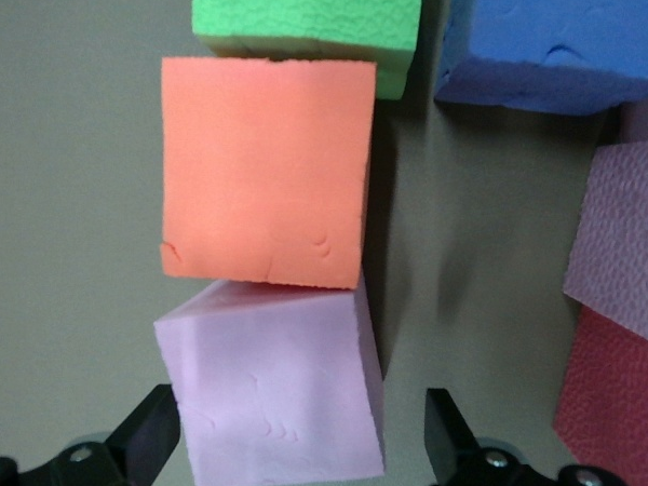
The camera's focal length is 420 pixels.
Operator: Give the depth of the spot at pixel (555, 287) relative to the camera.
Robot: 170 millimeters.
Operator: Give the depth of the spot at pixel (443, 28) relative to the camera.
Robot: 159 millimeters.
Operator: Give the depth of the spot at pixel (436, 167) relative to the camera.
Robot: 167 millimeters.
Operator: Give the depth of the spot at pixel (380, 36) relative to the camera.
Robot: 109 millimeters.
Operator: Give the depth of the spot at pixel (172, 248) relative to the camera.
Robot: 124 millimeters.
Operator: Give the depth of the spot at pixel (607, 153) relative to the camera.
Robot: 151 millimeters.
